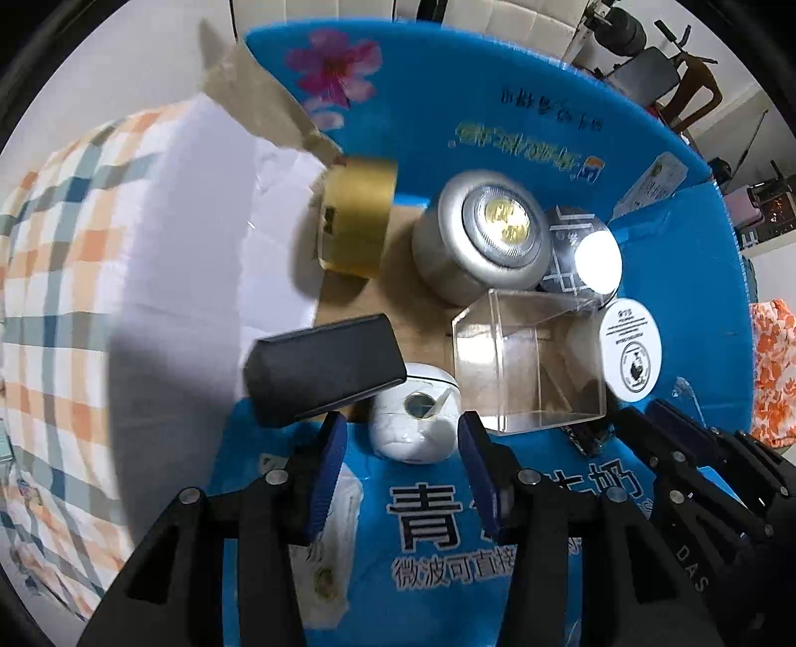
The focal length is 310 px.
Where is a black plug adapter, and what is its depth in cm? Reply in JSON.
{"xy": [324, 368], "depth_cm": 10.3}
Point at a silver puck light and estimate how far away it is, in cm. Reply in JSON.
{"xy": [488, 233], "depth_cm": 13.2}
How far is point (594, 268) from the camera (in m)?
0.167
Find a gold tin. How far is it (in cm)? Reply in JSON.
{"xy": [358, 219], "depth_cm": 11.7}
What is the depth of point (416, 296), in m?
0.180
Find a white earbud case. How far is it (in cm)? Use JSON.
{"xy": [412, 427], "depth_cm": 13.1}
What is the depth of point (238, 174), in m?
0.108
